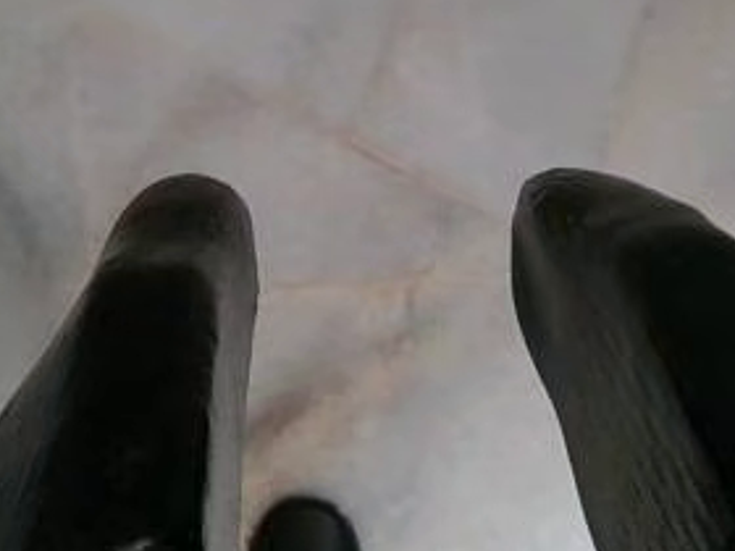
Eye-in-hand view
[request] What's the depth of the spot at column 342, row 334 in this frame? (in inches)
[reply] 26.6 in
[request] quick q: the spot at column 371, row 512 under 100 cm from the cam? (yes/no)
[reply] yes
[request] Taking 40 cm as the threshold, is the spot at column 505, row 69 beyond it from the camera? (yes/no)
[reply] yes
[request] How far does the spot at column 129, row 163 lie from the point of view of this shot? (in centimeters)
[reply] 68.1 cm
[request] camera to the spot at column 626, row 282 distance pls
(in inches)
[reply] 3.0 in
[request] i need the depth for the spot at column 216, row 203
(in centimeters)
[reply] 8.9 cm
